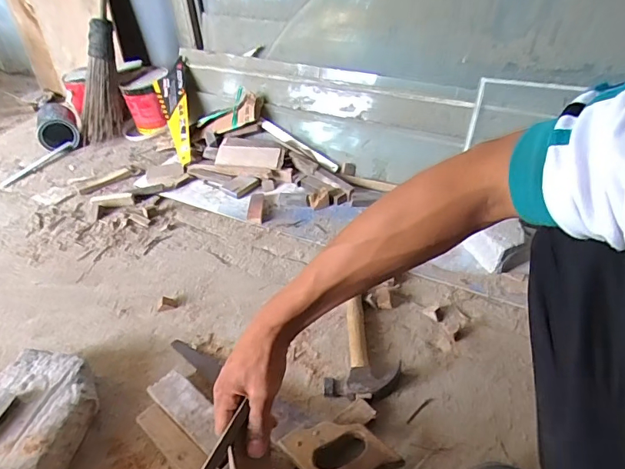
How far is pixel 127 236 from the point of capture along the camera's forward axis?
103.2 cm

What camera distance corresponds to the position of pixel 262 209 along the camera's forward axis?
105.3 centimetres

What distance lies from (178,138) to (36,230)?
0.42 m

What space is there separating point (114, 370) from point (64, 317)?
0.18m

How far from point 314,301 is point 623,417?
0.25 meters

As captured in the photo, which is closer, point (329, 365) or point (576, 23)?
point (329, 365)

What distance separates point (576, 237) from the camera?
0.983 ft

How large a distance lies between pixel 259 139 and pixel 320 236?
35.0cm

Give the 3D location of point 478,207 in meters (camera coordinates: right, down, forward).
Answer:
(0.132, -0.021, 0.357)

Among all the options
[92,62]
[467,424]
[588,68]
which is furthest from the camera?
[92,62]

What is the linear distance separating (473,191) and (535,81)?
2.516 ft

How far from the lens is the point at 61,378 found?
27.14 inches

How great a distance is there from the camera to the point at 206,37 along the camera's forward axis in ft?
4.36

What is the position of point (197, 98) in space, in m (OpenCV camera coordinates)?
(-0.336, -0.398, 1.319)

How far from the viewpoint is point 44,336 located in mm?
834

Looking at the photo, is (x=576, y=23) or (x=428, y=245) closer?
(x=428, y=245)

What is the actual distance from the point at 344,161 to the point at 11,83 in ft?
5.45

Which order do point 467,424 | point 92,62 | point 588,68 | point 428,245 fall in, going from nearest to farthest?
point 428,245
point 467,424
point 588,68
point 92,62

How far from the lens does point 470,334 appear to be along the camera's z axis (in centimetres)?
78.2

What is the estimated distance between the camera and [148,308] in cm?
87.1

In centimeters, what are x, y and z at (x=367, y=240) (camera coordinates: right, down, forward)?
(4.9, 0.5, 39.8)

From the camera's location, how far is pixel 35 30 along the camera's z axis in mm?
1601
